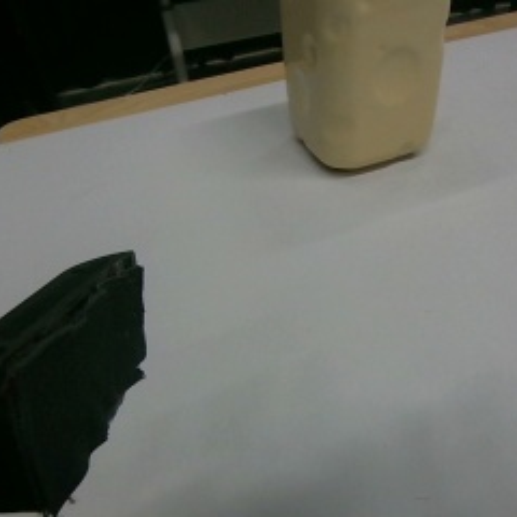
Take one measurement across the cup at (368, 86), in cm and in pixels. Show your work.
True size ≈ 9.7 cm
Edge pixels: (287, 86), (438, 86)
Apparent size = 438 - 287 = 151 px
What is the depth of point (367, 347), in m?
0.21
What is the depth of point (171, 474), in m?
0.17
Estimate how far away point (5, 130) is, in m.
0.43
